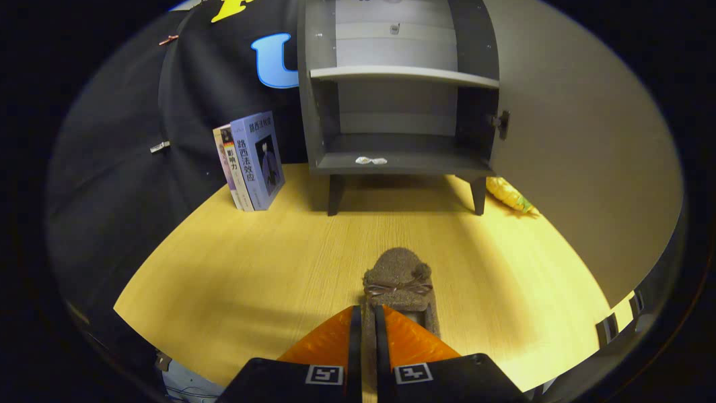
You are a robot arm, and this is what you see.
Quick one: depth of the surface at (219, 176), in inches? ~33.1 inches
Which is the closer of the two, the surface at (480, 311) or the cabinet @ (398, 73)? the surface at (480, 311)
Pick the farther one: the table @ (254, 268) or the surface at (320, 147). the surface at (320, 147)
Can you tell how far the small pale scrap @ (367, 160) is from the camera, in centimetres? ~40.3 centimetres
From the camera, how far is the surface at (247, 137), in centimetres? ~40.6 centimetres
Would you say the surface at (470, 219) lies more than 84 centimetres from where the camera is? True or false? false
